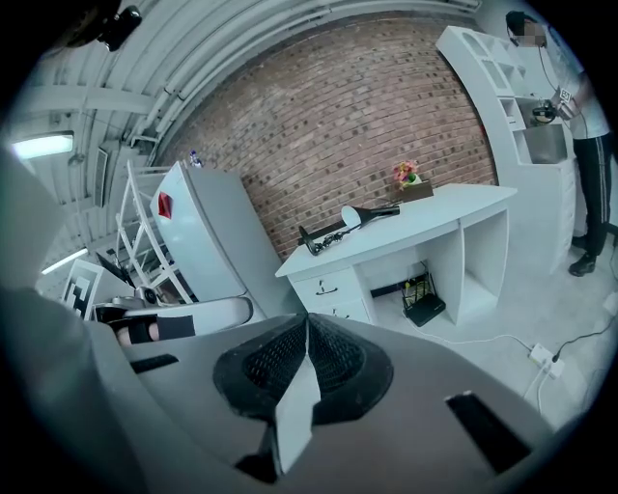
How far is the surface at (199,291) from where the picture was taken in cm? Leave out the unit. 86.4
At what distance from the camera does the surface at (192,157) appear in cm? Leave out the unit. 76.6
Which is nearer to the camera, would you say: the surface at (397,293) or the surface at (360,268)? surface at (360,268)
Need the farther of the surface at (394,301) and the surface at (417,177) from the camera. surface at (394,301)
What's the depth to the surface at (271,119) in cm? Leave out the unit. 92.2
